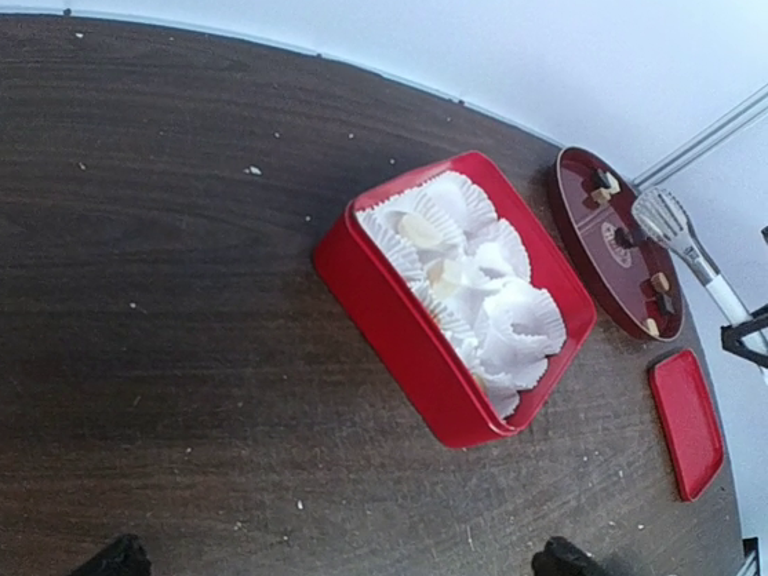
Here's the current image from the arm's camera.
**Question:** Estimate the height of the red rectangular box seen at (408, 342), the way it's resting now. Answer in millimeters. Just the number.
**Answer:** 54

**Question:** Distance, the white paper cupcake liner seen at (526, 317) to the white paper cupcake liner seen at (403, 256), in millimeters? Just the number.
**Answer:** 129

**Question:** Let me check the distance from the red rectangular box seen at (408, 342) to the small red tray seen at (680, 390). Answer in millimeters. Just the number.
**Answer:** 494

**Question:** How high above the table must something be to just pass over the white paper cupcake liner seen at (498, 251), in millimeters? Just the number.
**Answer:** 33

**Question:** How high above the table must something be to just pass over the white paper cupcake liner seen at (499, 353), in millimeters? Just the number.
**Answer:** 28

